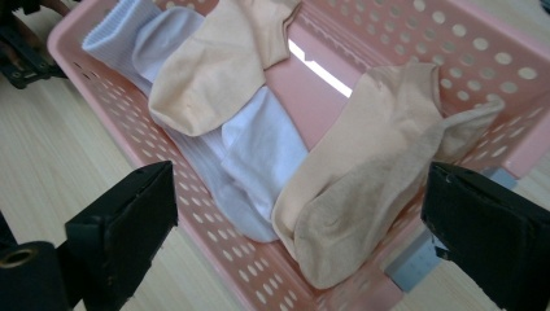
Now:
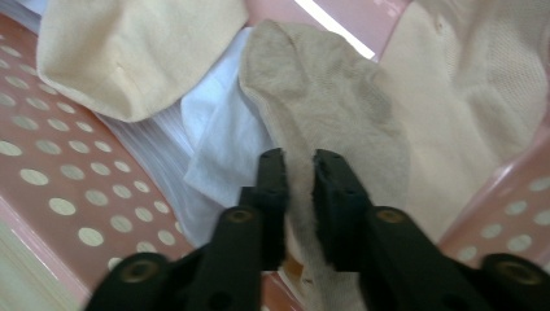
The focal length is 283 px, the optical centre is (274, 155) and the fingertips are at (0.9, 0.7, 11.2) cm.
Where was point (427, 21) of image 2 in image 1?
[372, 84]
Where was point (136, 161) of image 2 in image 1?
[188, 162]
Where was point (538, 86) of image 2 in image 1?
[436, 119]
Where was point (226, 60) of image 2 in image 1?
[250, 104]
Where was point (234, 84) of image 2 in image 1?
[254, 117]
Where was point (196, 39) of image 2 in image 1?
[234, 92]
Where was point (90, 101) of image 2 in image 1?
[172, 122]
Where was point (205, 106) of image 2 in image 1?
[236, 129]
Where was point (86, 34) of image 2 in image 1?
[174, 88]
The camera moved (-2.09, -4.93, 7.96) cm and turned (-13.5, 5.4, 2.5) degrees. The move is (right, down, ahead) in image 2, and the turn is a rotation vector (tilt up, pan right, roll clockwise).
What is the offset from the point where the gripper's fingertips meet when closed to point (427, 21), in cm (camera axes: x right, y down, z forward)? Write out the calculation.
Same point in image 1: (372, 84)
Lens distortion: small
Without the rotation = (372, 84) rotated by (13.5, -5.4, -2.5) degrees = (346, 6)
Parallax in x = 346 - 427 = -81 px
Pixels from centre = 346 - 274 = 72 px
Depth = (focal length × move right - pixels from centre × move ahead) / parallax = (283 × (-2.09) - 72 × 7.96) / (-81) = (-591.47 - 573.12) / (-81) = -1164.59 / (-81) = 14.4 cm
Right of the camera = (x - centre x) × depth / focal length = (427 - 274) × 14.4 / 283 = 7.8 cm
Down from the camera = (y - centre y) × depth / focal length = (21 - 155) × 14.4 / 283 = -6.8 cm
Offset = (right, down, depth) - fingertips = (7.8, -6.8, 14.4) - (0.9, 0.7, 11.2) = (6.9, -7.5, 3.2) cm
Between the fingers? no
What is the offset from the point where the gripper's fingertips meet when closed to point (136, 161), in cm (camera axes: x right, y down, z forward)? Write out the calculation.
Same point in image 1: (188, 162)
Lens distortion: small
Without the rotation = (188, 162) rotated by (13.5, -5.4, -2.5) degrees = (155, 98)
Parallax in y = 98 - 161 = -63 px
Pixels from centre = 98 - 155 = -57 px
Depth = (focal length × move down - pixels from centre × move ahead) / parallax = (283 × (-4.93) - (-57) × 7.96) / (-63) = (-1395.19 - (-453.72)) / (-63) = -941.47 / (-63) = 14.9 cm
Right of the camera = (x - centre x) × depth / focal length = (136 - 274) × 14.9 / 283 = -7.3 cm
Down from the camera = (y - centre y) × depth / focal length = (161 - 155) × 14.9 / 283 = 0.3 cm
Offset = (right, down, depth) - fingertips = (-7.3, 0.3, 14.9) - (0.9, 0.7, 11.2) = (-8.2, -0.4, 3.7) cm
Between the fingers? no
